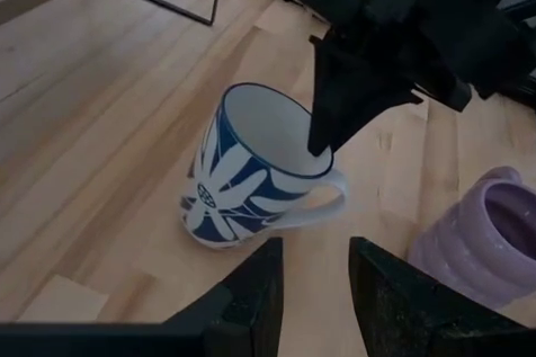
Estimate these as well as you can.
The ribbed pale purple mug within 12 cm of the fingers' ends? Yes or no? No
